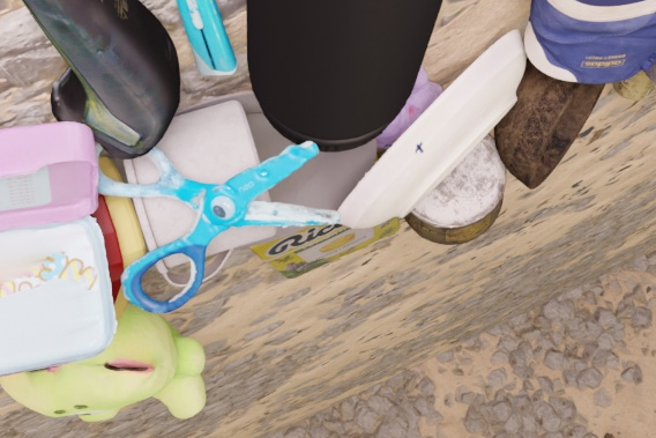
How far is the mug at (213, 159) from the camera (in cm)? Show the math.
Opposite edges: (181, 109), (227, 251)
Real span parallel to the image plane ≈ 8.4 cm
Span in pixels = sqrt((227 - 181)^2 + (251 - 109)^2) = 149 px
Focal length ≈ 1060 px
Distance = focal length * real span / span in pixels = 1060 * 8.4 / 149 = 59.8 cm
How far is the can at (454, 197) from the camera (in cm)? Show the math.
Opposite edges: (416, 232), (498, 152)
Real span parallel to the image plane ≈ 9.4 cm
Span in pixels = sqrt((498 - 416)^2 + (232 - 152)^2) = 115 px
Distance = focal length * real span / span in pixels = 1060 * 9.4 / 115 = 86.6 cm
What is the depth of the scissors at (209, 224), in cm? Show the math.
Opposite edges: (147, 311), (336, 210)
Real span parallel to the image plane ≈ 10.8 cm
Span in pixels = sqrt((336 - 147)^2 + (311 - 210)^2) = 214 px
Distance = focal length * real span / span in pixels = 1060 * 10.8 / 214 = 53.5 cm
